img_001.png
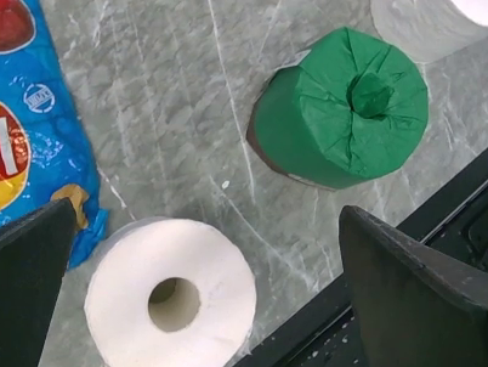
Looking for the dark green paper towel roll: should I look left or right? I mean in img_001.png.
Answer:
Right.
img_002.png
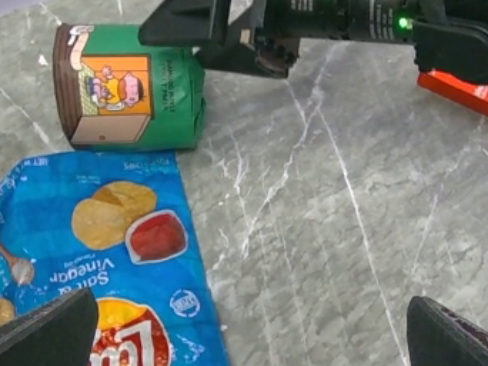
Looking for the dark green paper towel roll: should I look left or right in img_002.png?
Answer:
Left.
